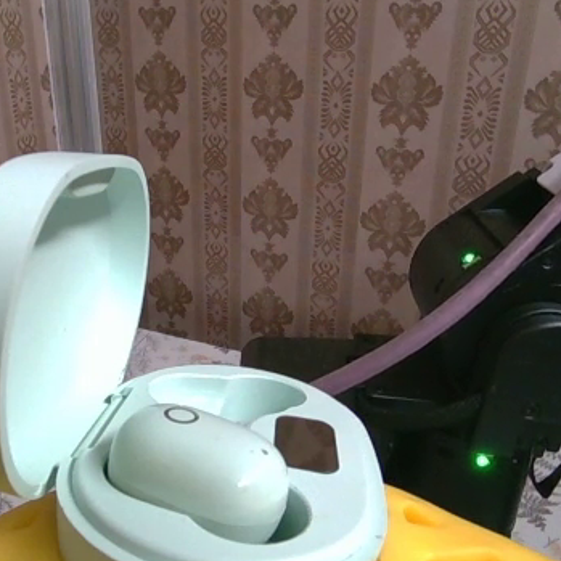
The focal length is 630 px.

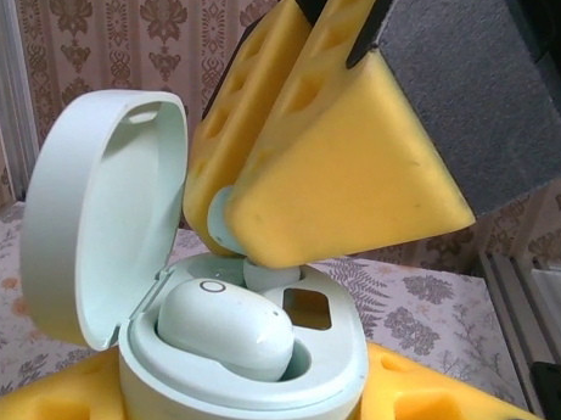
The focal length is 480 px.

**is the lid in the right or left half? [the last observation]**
left

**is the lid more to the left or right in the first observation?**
left

